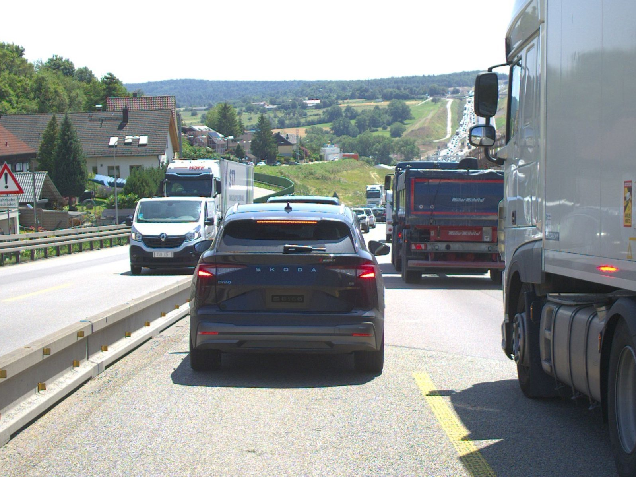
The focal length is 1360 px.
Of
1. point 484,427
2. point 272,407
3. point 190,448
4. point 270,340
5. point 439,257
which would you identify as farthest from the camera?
point 439,257

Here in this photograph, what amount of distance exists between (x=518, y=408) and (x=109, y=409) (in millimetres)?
3186

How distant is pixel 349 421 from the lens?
32.8 feet

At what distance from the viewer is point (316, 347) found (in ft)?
38.7

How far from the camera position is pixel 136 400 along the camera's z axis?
11083 mm

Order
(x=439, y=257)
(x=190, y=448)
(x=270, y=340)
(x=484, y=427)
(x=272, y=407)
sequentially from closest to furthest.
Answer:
(x=190, y=448), (x=484, y=427), (x=272, y=407), (x=270, y=340), (x=439, y=257)

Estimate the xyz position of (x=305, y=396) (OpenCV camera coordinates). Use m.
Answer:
(-0.10, 1.31, 11.36)

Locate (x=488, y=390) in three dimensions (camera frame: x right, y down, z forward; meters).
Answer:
(1.47, 1.30, 11.75)

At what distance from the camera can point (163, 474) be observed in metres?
7.94

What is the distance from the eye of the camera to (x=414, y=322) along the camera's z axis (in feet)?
62.9

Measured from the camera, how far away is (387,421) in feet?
32.9

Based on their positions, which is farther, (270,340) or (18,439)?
(270,340)

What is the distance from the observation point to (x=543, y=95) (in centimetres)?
1082

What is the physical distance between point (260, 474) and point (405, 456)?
1107 millimetres

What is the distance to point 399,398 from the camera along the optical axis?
11303 mm

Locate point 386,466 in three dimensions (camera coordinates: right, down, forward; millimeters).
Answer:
(418, 1375, 8283)

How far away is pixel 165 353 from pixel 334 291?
346 centimetres

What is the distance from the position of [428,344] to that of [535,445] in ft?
22.7

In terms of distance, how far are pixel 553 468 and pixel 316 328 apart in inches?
151

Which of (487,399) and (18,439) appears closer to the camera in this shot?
(18,439)

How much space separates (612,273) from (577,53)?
1772 millimetres

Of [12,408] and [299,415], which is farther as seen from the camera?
[299,415]

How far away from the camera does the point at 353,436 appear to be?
9.31m
